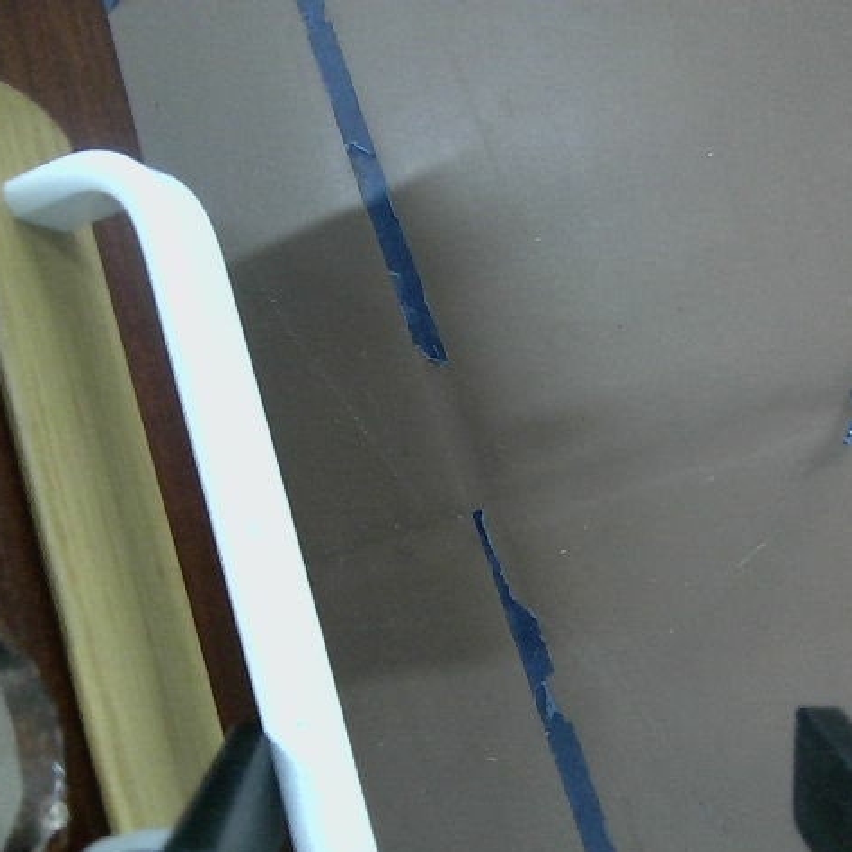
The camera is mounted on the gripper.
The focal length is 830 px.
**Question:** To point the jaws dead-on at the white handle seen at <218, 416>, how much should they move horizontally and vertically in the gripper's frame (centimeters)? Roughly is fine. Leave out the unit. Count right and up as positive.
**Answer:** -5, 6

